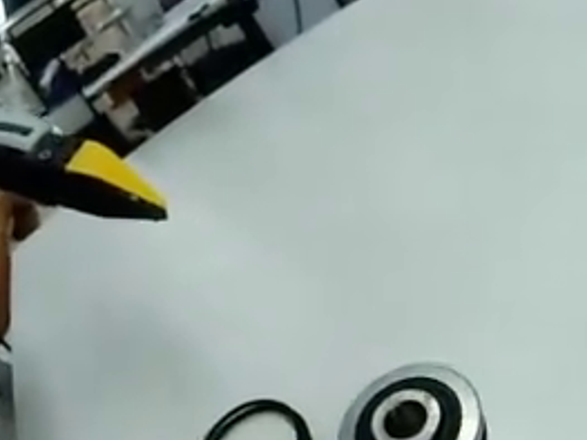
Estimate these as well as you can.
ok so pixel (472, 396) and pixel (469, 271), which one is further away from the camera in this shot
pixel (469, 271)

Depth of pixel (563, 387) from the viewer, in inches?
4.9 in

What's the depth of pixel (407, 92) in this frame, in inches?
13.7 in

Please tell me the depth of pixel (385, 257) as seen from the camera. Give it in inches.
8.4 in

What depth would a depth sensor at the camera report for pixel (39, 398), in inches?
9.5 in

Tell me the distance from the viewpoint to pixel (351, 43). Give it in inches.
21.2 in

